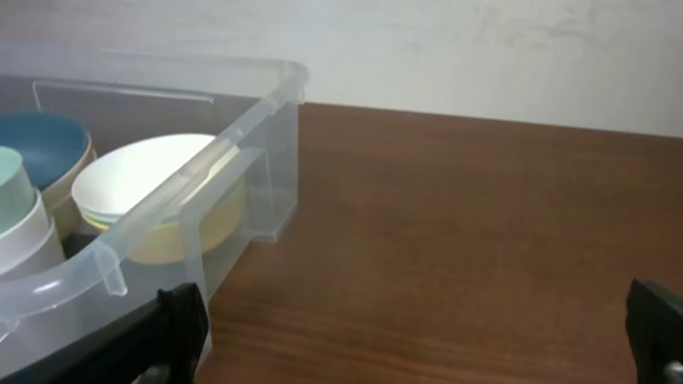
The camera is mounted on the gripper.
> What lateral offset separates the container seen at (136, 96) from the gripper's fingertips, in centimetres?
Left: 26.3 cm.
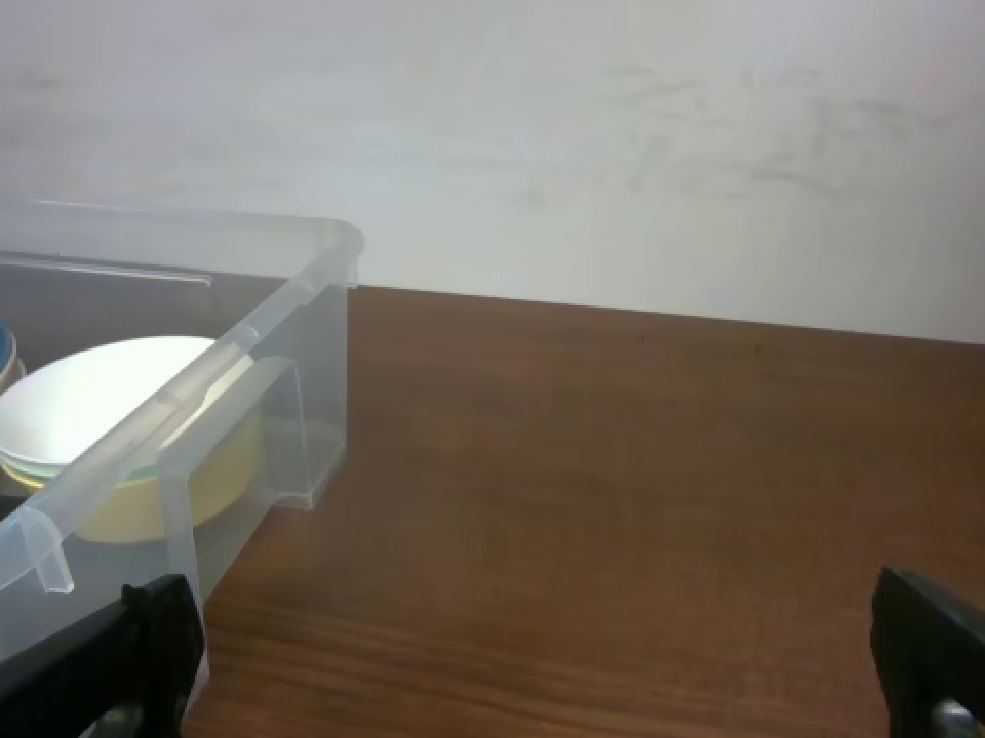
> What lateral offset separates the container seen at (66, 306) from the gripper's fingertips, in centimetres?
Left: 28.4 cm.
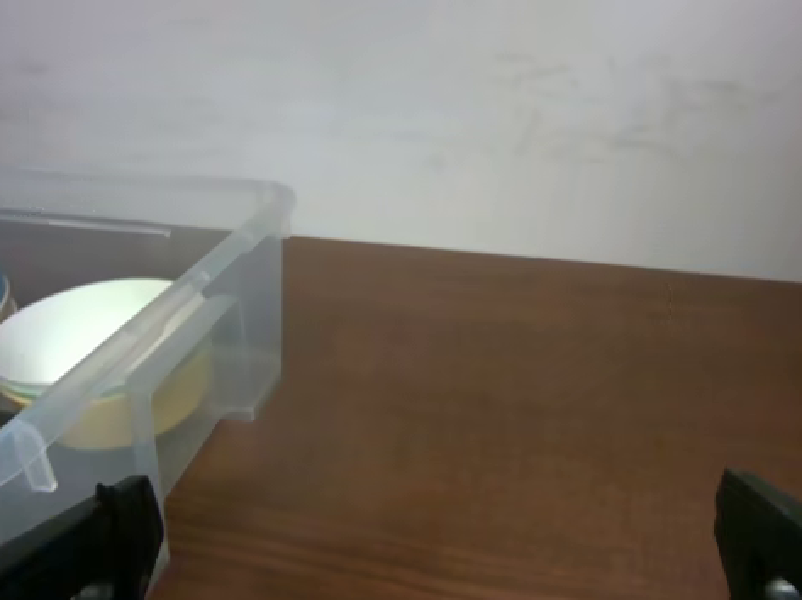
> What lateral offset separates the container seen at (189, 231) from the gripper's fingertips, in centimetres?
Left: 16.8 cm.
